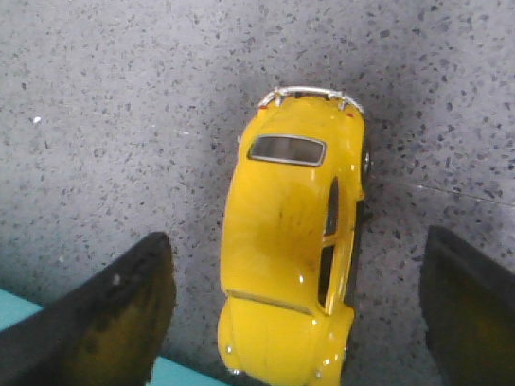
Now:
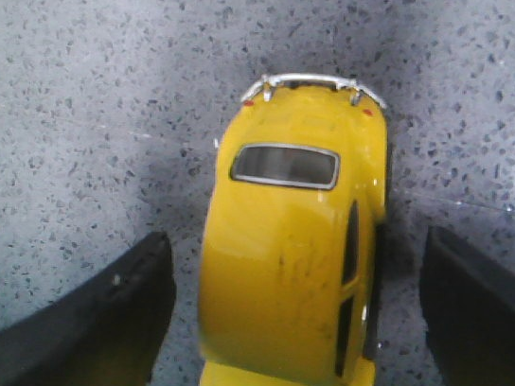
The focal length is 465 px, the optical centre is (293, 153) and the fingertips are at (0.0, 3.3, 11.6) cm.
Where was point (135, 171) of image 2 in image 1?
[176, 160]
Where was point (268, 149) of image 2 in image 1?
[275, 138]
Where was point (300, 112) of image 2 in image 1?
[300, 113]
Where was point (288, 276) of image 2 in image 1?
[285, 224]
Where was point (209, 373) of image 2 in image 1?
[229, 305]
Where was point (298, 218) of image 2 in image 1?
[294, 185]
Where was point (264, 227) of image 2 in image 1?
[270, 191]
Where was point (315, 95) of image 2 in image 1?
[313, 102]
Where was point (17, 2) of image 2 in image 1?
[92, 29]
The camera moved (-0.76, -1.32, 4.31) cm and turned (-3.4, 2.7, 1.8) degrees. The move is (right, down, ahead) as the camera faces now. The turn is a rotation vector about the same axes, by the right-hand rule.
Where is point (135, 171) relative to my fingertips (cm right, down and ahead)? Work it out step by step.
Match in image 1: (176, 160)
Lens distortion: small
Corrected for the turn = (176, 160) rotated by (3.4, -2.7, -1.8) degrees = (152, 136)
Disparity in y = 136 - 171 = -35 px
Pixels from centre = 136 - 153 = -17 px
Depth = (focal length * move down - pixels from centre * move ahead) / disparity = (465 * (-1.32) - (-17) * 4.31) / (-35) = (-613.8 - (-73.27)) / (-35) = -540.53 / (-35) = 15.4 cm
Right of the camera = (x - centre x) * depth / focal length = (135 - 293) * 15.4 / 465 = -5.2 cm
Down from the camera = (y - centre y) * depth / focal length = (171 - 153) * 15.4 / 465 = 0.6 cm
Offset = (right, down, depth) - fingertips = (-5.2, 0.6, 15.4) - (0.0, 3.3, 11.6) = (-5.2, -2.7, 3.8) cm
Would the fingertips close on that exact spot? no
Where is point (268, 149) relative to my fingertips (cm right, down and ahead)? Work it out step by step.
Match in image 1: (275, 138)
Lens distortion: small
Corrected for the turn = (275, 138) rotated by (3.4, -2.7, -1.8) degrees = (252, 111)
Disparity in y = 111 - 149 = -38 px
Pixels from centre = 111 - 153 = -42 px
Depth = (focal length * move down - pixels from centre * move ahead) / disparity = (465 * (-1.32) - (-42) * 4.31) / (-38) = (-613.8 - (-181.02)) / (-38) = -432.78 / (-38) = 11.4 cm
Right of the camera = (x - centre x) * depth / focal length = (268 - 293) * 11.4 / 465 = -0.6 cm
Down from the camera = (y - centre y) * depth / focal length = (149 - 153) * 11.4 / 465 = -0.1 cm
Offset = (right, down, depth) - fingertips = (-0.6, -0.1, 11.4) - (0.0, 3.3, 11.6) = (-0.6, -3.4, -0.2) cm
Would the fingertips close on that exact spot? no
